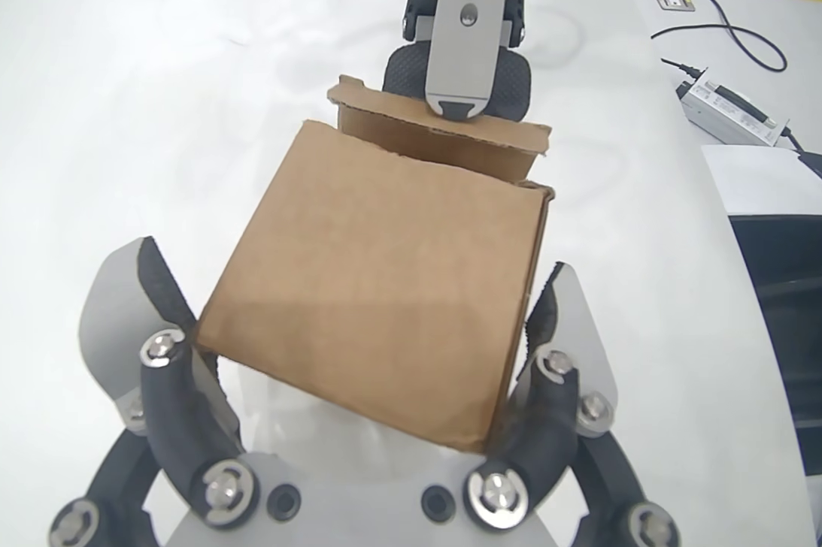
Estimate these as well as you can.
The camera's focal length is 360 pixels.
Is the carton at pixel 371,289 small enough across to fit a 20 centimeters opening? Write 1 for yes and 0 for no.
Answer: 1
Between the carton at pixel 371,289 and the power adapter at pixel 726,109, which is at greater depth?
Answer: the power adapter
